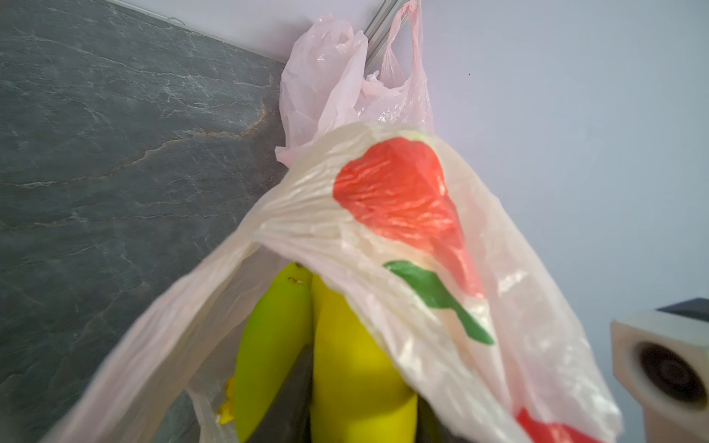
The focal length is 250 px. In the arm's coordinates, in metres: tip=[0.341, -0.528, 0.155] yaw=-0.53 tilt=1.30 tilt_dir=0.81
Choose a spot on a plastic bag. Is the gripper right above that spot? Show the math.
Plastic bag: at (328, 97)
Going straight down, the gripper lands at: (236, 403)
Offset right in the picture ≈ -0.018 m (as if seen from straight overhead; perspective puts the point's pixel right of the landing spot)
Offset up in the picture ≈ 0.244 m
Picture right, in the arm's axes = (cos(yaw), sin(yaw)) = (cos(-0.53), sin(-0.53)) = (0.863, -0.506)
Picture up, in the arm's axes = (-sin(yaw), cos(yaw)) = (0.506, 0.863)
Move = offset right × picture right + offset up × picture up = -0.018 × (0.863, -0.506) + 0.244 × (0.506, 0.863) = (0.108, 0.220) m
Goal = tip + move = (0.341, -0.528) + (0.108, 0.220) = (0.449, -0.308) m
Length of the move = √(0.108² + 0.220²) = 0.245 m
Lined up (within 0.02 m)? 0.245 ≥ 0.02, so no
